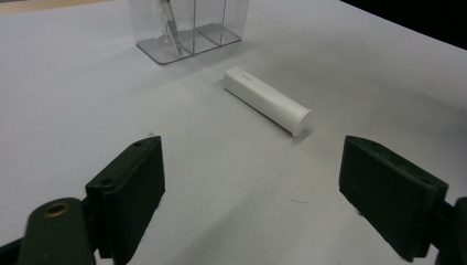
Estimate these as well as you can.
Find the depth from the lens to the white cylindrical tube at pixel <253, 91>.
216 mm.
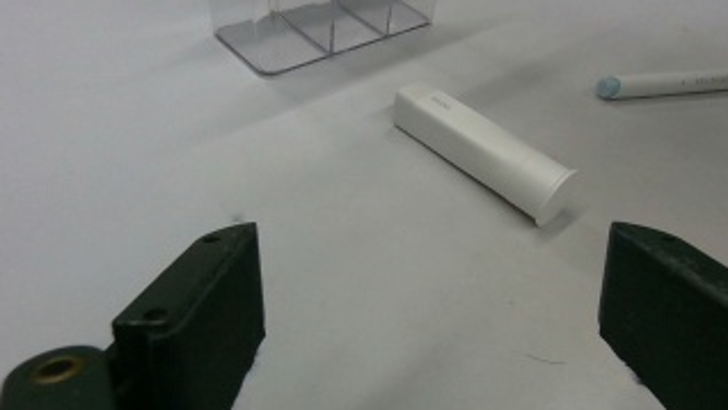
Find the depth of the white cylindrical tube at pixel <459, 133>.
216 mm.
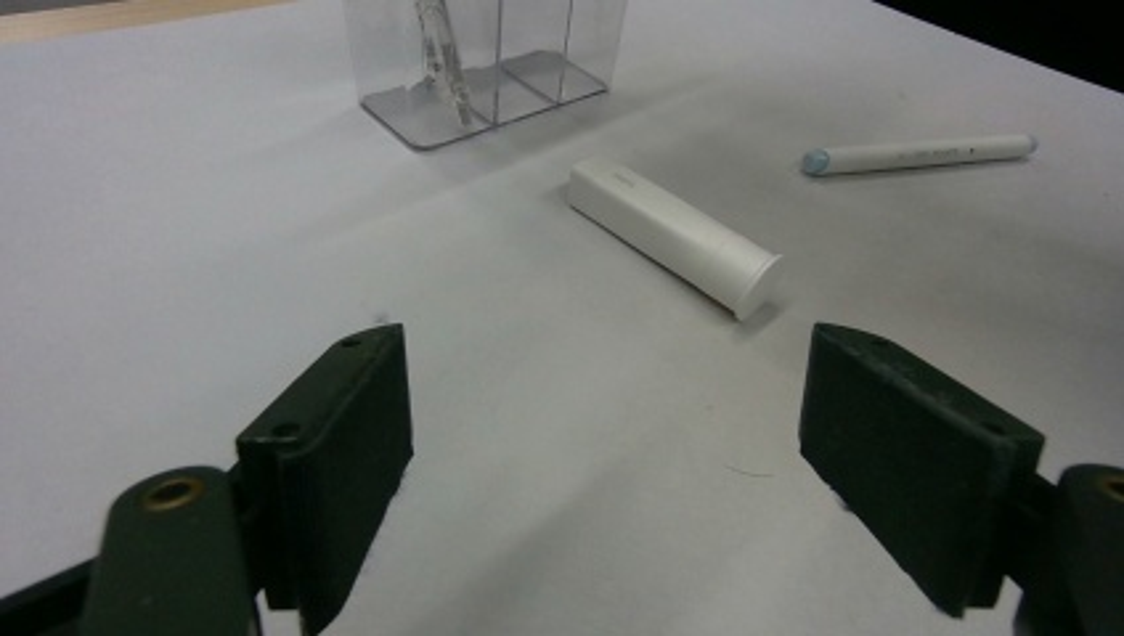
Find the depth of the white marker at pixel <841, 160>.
282 mm.
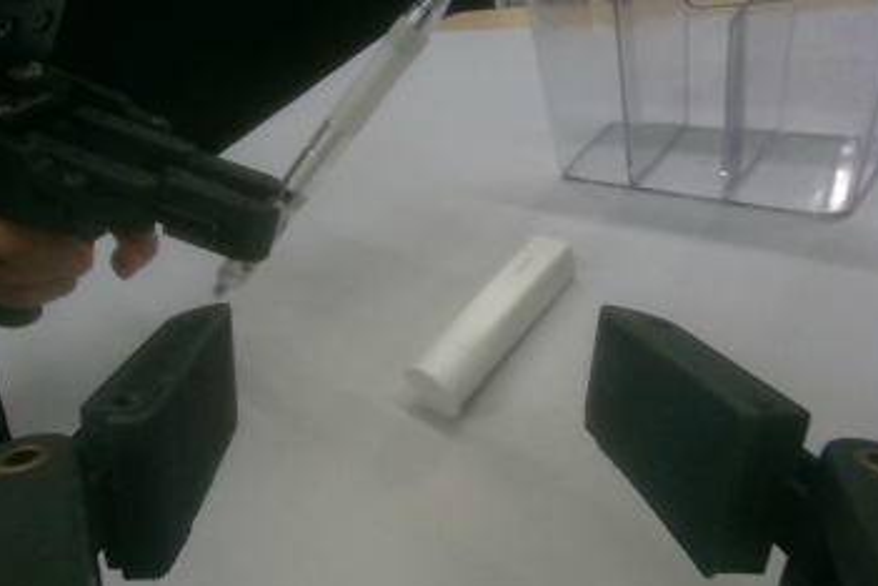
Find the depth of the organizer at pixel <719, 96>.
209 mm.
